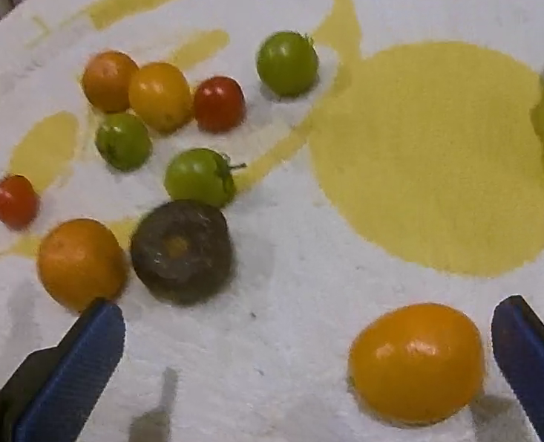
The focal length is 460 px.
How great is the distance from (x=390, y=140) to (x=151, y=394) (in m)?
0.15

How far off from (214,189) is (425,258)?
9.3 cm

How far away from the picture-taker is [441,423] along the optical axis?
0.13 meters

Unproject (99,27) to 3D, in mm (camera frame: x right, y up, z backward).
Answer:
(-155, 166, -355)

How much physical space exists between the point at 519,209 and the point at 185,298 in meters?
0.14

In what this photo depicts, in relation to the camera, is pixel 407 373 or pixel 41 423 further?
pixel 407 373

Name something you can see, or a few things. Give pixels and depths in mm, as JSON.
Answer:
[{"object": "orange fruit", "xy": [417, 362], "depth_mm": 119}]

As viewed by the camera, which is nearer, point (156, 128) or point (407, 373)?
point (407, 373)

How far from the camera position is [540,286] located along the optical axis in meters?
0.14

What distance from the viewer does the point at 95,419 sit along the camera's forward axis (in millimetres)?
154

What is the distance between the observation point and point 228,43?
0.978 feet

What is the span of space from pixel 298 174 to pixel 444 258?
3.09 inches

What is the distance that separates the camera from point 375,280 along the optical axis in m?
0.17

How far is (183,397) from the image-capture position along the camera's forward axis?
0.15 meters

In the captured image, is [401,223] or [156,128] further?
[156,128]

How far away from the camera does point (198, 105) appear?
23.4 centimetres

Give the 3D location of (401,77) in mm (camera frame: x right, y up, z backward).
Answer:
(71, 78, -235)

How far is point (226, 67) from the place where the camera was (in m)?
0.28
